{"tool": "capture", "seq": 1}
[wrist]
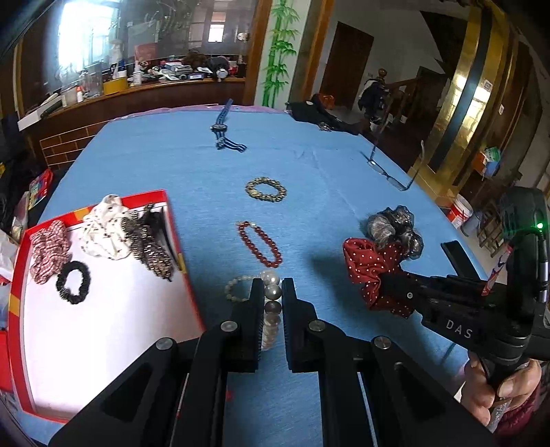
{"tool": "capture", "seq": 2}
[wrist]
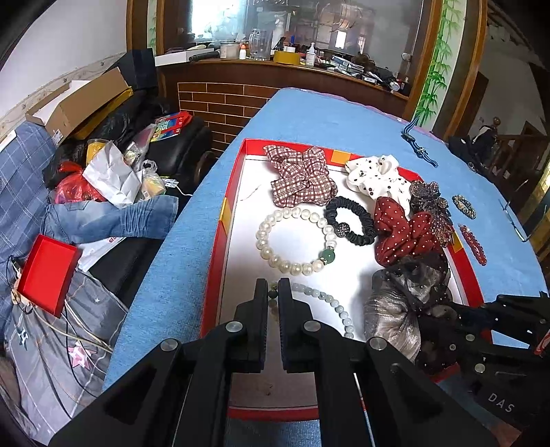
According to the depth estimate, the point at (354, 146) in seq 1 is fifty-eight centimetres from the camera.
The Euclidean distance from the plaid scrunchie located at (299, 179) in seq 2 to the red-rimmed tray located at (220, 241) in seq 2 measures nine centimetres.
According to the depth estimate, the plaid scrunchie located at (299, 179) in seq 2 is nineteen centimetres from the camera.
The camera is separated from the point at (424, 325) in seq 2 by eleven centimetres.
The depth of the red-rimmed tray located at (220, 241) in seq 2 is fifteen centimetres.
